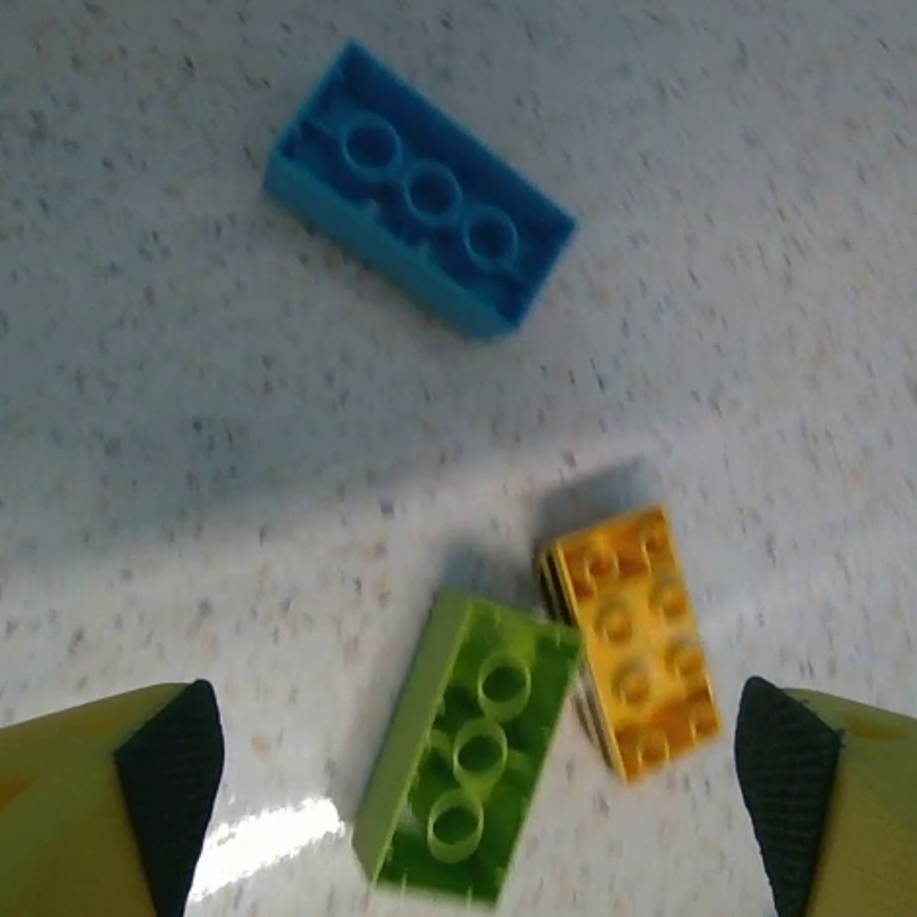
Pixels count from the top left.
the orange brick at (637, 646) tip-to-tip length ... 2.5 inches.
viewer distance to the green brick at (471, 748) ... 6.7 inches.
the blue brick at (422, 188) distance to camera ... 6.6 inches.
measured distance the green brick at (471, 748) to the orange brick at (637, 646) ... 1.8 inches.
